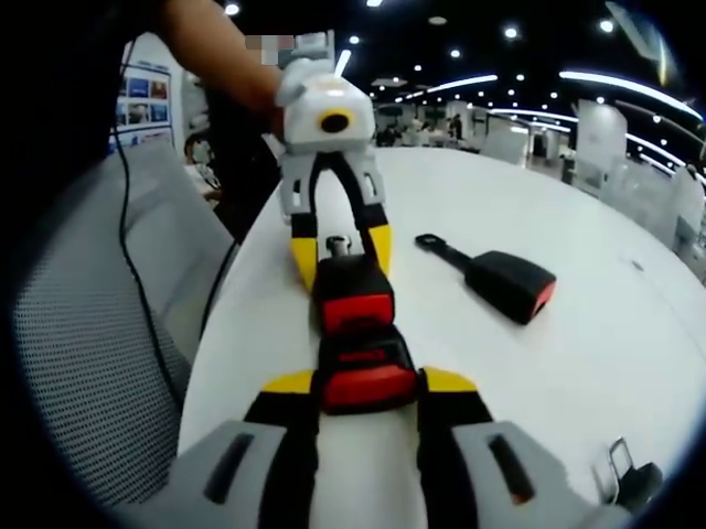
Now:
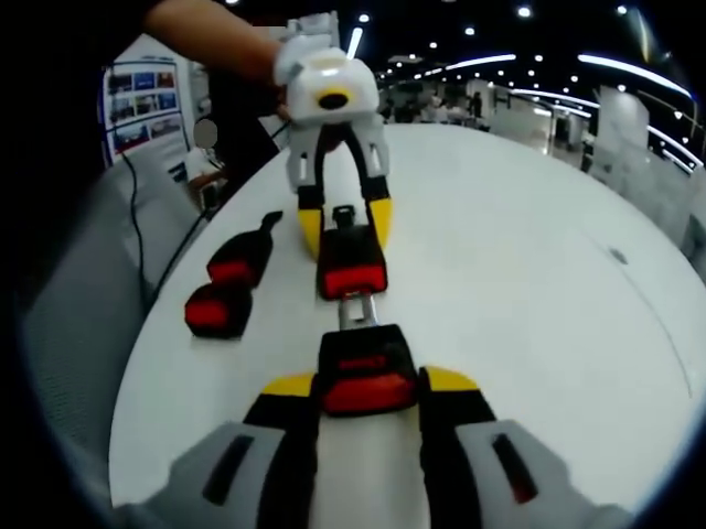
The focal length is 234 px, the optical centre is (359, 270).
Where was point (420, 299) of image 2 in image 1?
[540, 322]
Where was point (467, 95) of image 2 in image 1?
[447, 117]
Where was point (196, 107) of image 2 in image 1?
[187, 123]
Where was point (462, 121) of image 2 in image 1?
[444, 143]
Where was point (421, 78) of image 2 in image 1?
[402, 102]
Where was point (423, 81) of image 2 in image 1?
[403, 104]
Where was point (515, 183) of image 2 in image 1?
[537, 206]
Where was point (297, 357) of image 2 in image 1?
hidden
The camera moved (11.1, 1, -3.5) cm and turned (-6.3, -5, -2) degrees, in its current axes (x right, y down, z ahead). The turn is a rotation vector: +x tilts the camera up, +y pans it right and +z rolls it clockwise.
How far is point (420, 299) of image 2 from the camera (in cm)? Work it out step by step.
Match in image 1: (540, 322)
Lens distortion: too large to triangulate
Estimated depth ≈ 17.0 cm
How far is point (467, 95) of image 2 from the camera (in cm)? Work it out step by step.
Match in image 1: (447, 117)
Lens distortion: too large to triangulate
Estimated depth ≈ 393.2 cm
